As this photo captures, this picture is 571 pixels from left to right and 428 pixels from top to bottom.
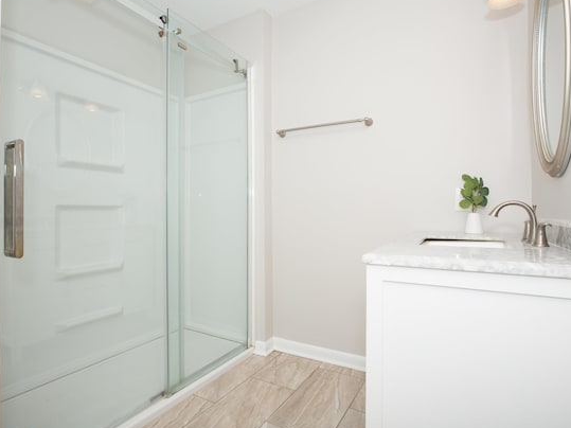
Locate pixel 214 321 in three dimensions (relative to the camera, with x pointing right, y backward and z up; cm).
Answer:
(-42, -191, -63)

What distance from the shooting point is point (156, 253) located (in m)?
1.60

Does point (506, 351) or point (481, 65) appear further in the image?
point (481, 65)

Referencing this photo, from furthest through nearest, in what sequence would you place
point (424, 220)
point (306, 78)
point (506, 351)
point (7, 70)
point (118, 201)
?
1. point (306, 78)
2. point (424, 220)
3. point (118, 201)
4. point (7, 70)
5. point (506, 351)

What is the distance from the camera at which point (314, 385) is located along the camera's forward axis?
1.73 meters

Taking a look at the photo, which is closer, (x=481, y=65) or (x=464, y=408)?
(x=464, y=408)

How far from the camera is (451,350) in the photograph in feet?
2.83

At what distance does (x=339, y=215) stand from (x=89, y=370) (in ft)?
4.72

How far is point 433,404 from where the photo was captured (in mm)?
881

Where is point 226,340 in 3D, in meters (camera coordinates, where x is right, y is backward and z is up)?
(-0.36, -1.98, -0.77)

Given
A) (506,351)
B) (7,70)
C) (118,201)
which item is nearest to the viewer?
(506,351)

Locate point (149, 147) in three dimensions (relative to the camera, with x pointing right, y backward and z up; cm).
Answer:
(-65, -155, 32)

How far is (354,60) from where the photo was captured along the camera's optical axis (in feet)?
6.30

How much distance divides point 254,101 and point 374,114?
78cm

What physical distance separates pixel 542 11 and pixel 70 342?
224cm

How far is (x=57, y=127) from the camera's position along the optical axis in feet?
3.94

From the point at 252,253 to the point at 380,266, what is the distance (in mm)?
1299

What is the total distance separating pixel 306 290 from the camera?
2078 mm

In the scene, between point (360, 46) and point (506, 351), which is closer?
point (506, 351)

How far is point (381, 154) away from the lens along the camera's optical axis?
1.84 metres

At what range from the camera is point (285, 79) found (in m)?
2.15

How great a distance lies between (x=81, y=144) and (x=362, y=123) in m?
1.42

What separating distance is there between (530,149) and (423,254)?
3.44ft
